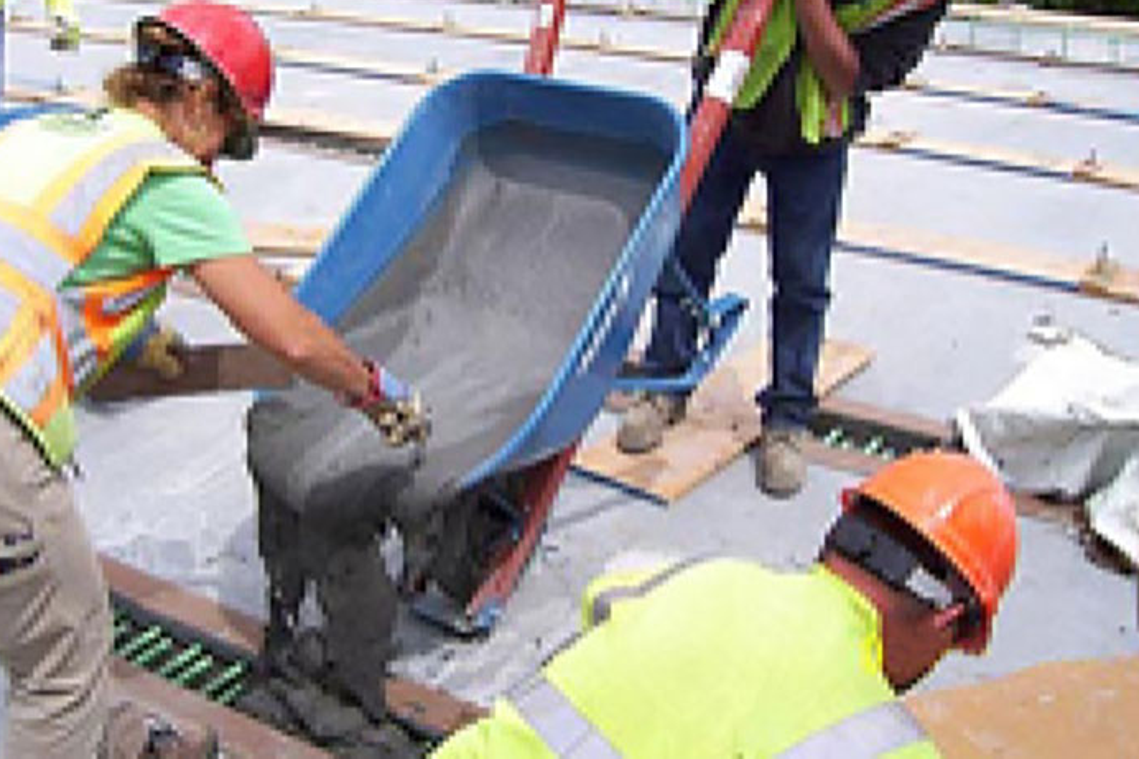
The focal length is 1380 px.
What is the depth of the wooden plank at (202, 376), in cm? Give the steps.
Edge pixels: (87, 393), (293, 377)
Real size ≈ 39.2 cm
Size in pixels = √((293 − 87)² + (393 − 377)²) = 207 px
Depth = focal length × real size ÷ size in pixels = 1380 × 39.2 ÷ 207 = 261.3 cm
